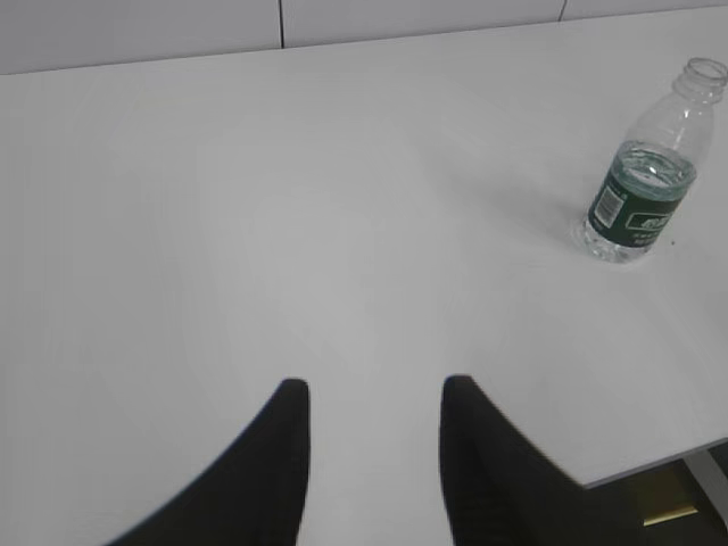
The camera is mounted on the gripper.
How far is the spot at (80, 510) from me, looking through this camera?
=> about 33.2 centimeters
How far is the spot at (613, 298) from me, looking through this camera?
=> about 45.8 centimeters
How far is the spot at (236, 458) from me, looking through this camera?
=> about 8.6 centimeters
How far is the spot at (444, 375) from me, looking through this camera?
=> about 40.3 centimeters
How far is the spot at (652, 317) from me, looking through this camera?
=> about 44.7 centimeters
